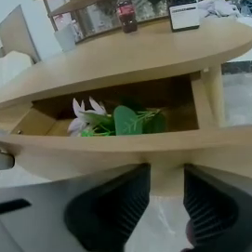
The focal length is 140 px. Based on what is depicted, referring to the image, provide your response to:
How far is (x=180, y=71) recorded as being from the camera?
142mm

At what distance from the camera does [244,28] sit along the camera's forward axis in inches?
6.43

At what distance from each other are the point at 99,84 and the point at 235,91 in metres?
0.817

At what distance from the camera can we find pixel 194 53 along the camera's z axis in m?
0.141

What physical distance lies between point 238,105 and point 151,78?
68.1 centimetres

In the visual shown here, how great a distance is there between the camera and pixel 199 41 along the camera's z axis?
169 millimetres

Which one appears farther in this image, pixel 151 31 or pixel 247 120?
pixel 247 120

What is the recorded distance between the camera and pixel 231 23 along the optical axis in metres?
0.210

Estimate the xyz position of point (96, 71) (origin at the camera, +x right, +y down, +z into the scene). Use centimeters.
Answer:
(-4.7, -7.9, 20.4)

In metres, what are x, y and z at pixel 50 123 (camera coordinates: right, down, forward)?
(-0.181, -0.002, 0.343)

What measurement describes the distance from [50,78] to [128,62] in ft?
0.610

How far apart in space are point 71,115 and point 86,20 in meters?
1.031

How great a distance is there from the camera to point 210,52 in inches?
5.04

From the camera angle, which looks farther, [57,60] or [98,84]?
[57,60]

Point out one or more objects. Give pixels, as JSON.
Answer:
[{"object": "flower", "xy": [92, 118]}]

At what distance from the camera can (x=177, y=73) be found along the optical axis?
145 mm

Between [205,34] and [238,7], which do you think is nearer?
[205,34]

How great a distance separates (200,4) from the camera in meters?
0.664
